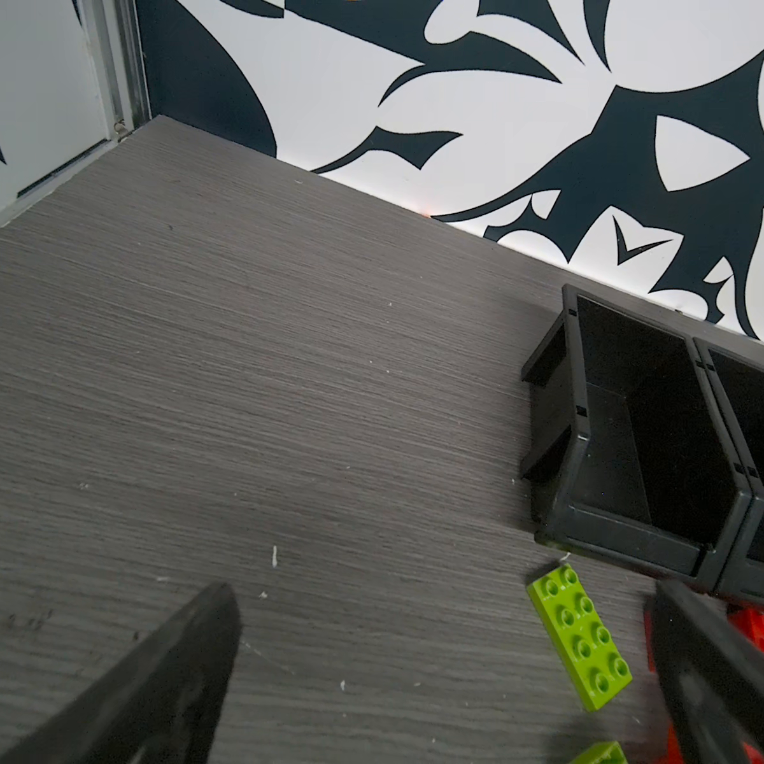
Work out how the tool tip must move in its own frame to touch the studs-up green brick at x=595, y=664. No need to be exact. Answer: right 9 centimetres; down 16 centimetres; forward 8 centimetres
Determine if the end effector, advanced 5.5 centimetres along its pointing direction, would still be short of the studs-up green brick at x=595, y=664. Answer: yes
